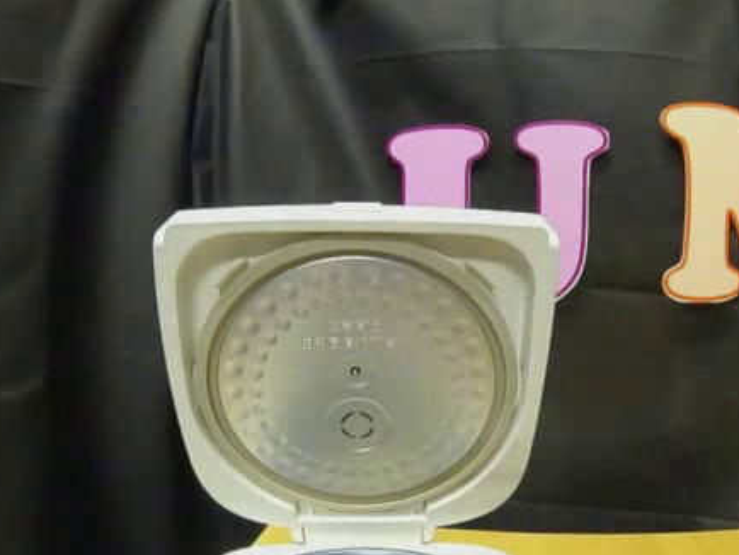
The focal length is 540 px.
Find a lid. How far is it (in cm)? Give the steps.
Location: (349, 314)
Edge pixels: (167, 371), (544, 371)
Size in the image = 544 - 167 = 377 px
True size ≈ 22.3 cm
Depth = focal length * true size / size in the image = 540 * 22.3 / 377 = 31.9 cm
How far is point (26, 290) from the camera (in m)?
0.443
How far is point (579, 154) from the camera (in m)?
0.627
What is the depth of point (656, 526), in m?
0.712
